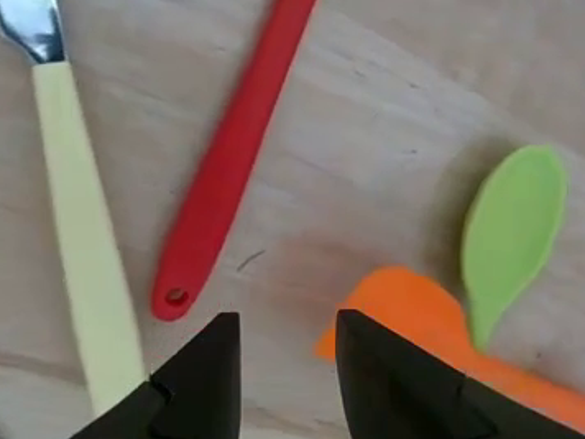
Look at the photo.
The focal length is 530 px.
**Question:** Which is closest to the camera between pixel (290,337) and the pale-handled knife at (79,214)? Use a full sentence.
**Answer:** Of pixel (290,337) and the pale-handled knife at (79,214), the lower depth value goes to the pale-handled knife at (79,214).

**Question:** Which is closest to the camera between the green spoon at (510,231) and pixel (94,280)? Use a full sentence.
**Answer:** Of the green spoon at (510,231) and pixel (94,280), the lower depth value goes to pixel (94,280).

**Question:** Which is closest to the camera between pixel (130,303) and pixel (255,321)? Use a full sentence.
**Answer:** Of pixel (130,303) and pixel (255,321), the lower depth value goes to pixel (130,303).

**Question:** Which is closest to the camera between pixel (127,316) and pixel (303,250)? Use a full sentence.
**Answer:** Of pixel (127,316) and pixel (303,250), the lower depth value goes to pixel (127,316).

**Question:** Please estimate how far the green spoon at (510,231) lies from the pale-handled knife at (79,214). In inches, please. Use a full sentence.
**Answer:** Measured point to point, the green spoon at (510,231) and the pale-handled knife at (79,214) are 6.2 in apart.

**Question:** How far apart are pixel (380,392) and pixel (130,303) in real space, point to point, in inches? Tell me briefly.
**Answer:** The distance separating pixel (380,392) and pixel (130,303) is roughly 4.2 in.

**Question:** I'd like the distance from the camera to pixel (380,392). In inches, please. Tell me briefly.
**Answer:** The distance between the lens and pixel (380,392) is 3.2 in.

